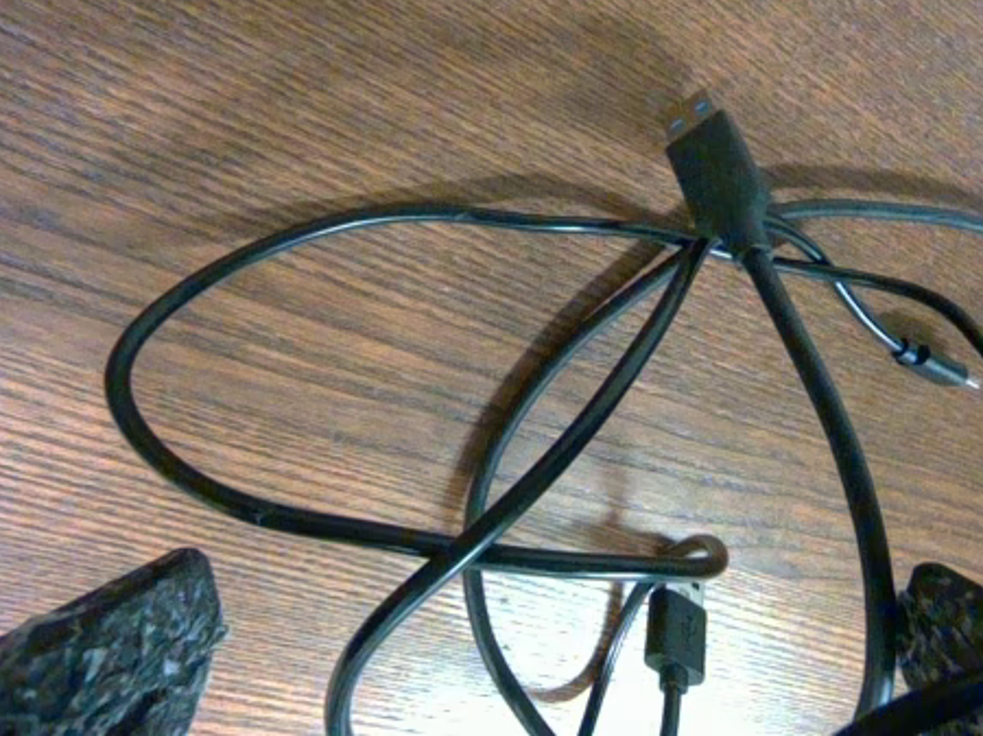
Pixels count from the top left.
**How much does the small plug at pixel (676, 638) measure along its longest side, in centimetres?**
2.5

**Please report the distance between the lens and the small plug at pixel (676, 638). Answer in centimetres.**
17.3

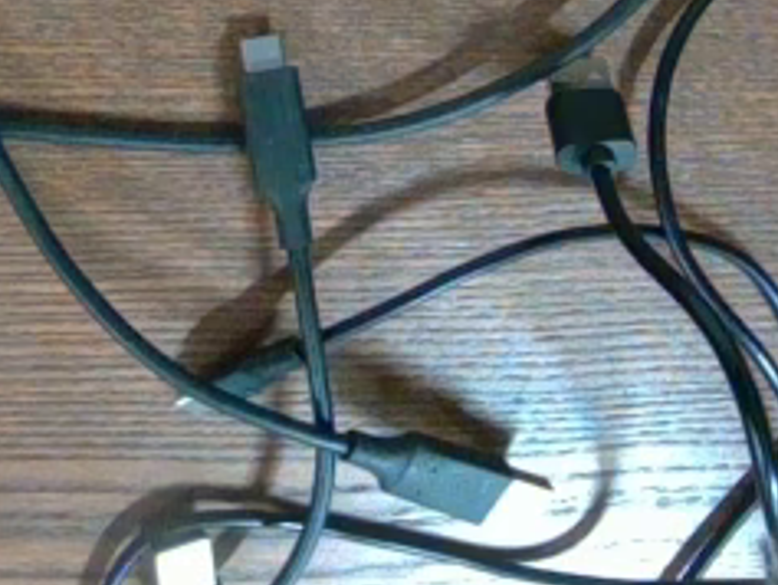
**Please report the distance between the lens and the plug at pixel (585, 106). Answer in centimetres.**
20.6

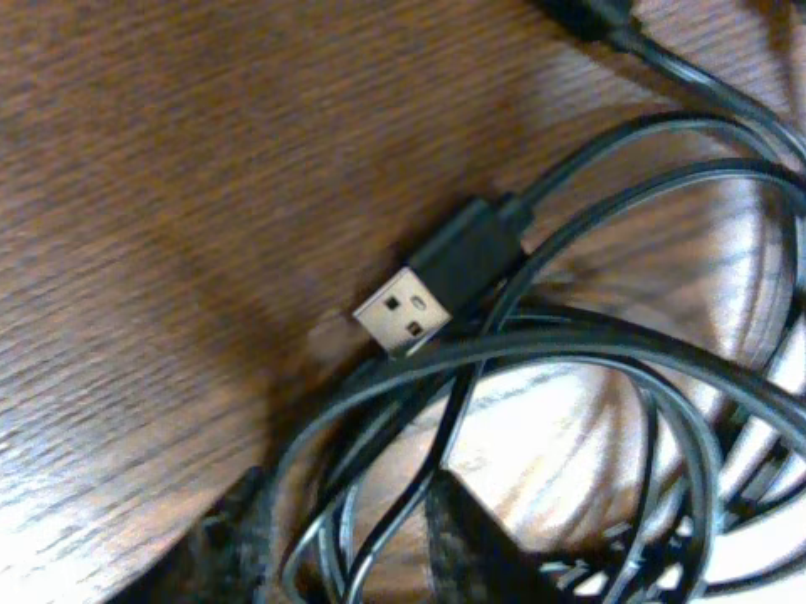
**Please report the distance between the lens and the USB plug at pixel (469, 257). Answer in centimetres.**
9.7

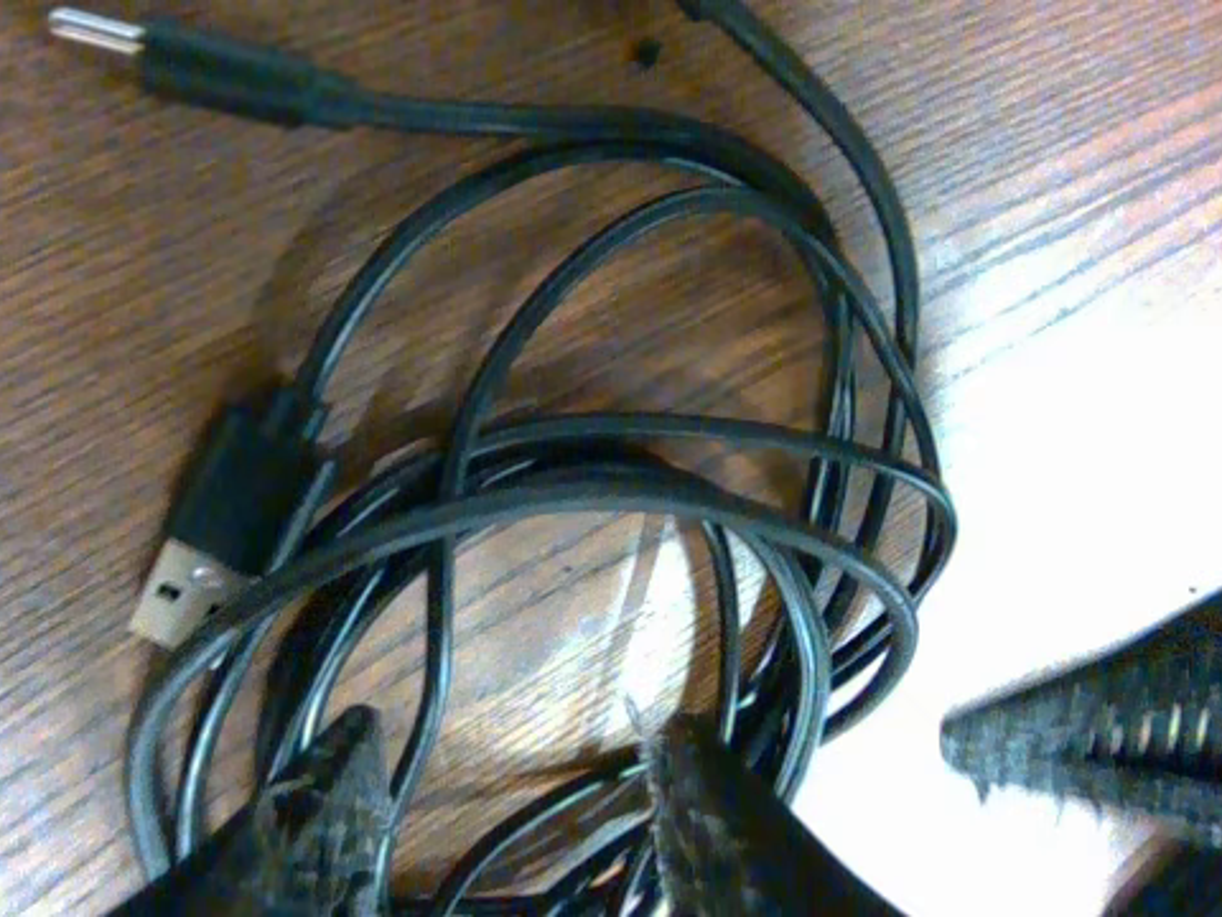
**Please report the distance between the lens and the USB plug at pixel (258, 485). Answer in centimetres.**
10.3

